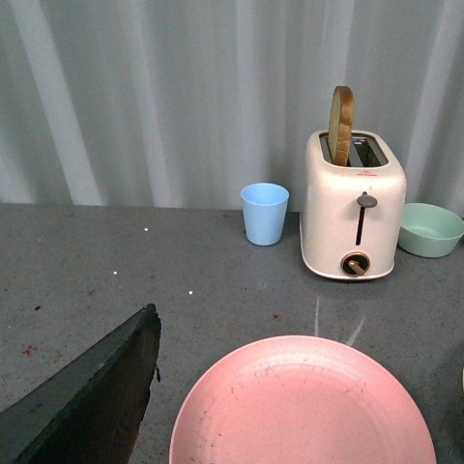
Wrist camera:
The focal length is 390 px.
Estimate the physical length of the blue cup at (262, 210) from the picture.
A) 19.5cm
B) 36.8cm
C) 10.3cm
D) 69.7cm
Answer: C) 10.3cm
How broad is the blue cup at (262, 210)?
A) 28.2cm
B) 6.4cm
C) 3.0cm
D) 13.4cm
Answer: B) 6.4cm
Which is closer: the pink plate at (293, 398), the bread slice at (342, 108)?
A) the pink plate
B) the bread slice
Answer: A) the pink plate
